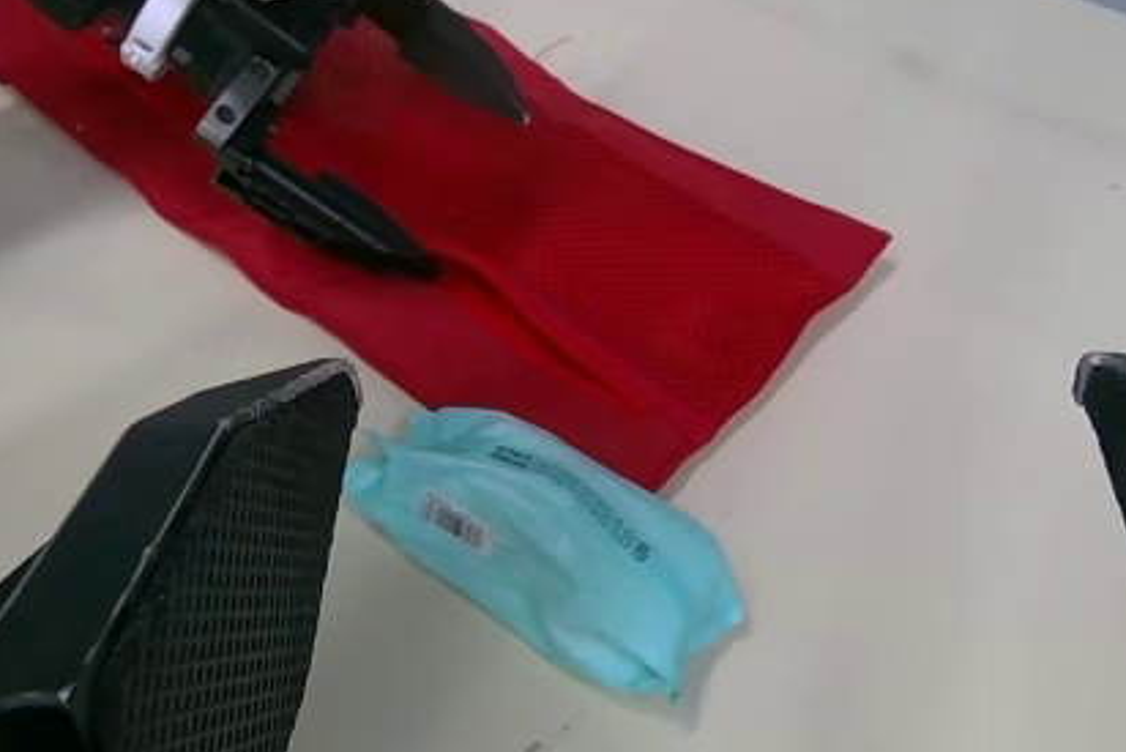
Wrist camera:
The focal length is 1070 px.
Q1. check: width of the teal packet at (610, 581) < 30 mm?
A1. No.

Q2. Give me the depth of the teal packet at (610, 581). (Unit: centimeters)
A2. 25.9 cm.

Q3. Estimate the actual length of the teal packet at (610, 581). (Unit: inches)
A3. 3.9 in.

